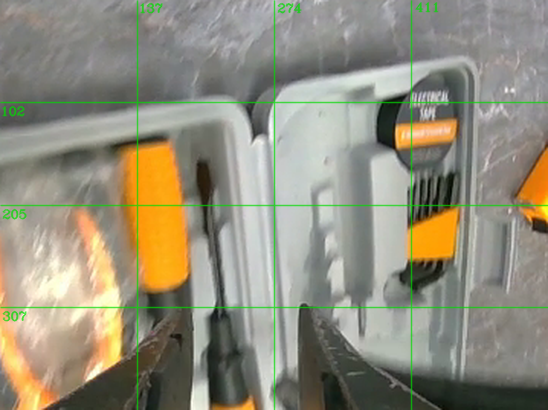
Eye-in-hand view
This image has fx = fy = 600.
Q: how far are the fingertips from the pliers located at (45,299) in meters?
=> 0.083
